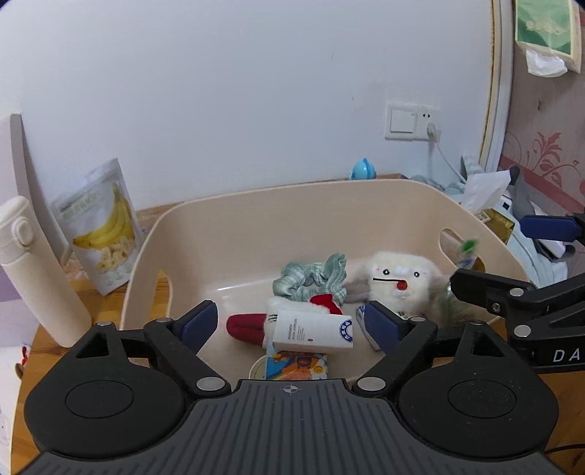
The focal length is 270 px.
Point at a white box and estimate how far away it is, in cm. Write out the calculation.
Position in the image: (305, 332)
Edge pixels: (274, 329), (352, 334)
Size in the image = √((352 − 274)² + (334 − 329)²) = 78 px
True size ≈ 6.1 cm
Depth = focal length × true size / size in the image = 270 × 6.1 / 78 = 21.1 cm
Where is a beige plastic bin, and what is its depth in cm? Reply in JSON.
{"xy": [222, 249], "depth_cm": 29.3}
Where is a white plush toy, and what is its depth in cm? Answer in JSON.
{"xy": [395, 279], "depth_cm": 24.1}
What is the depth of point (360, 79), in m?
0.480
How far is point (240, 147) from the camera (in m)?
0.501
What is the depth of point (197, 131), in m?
0.459
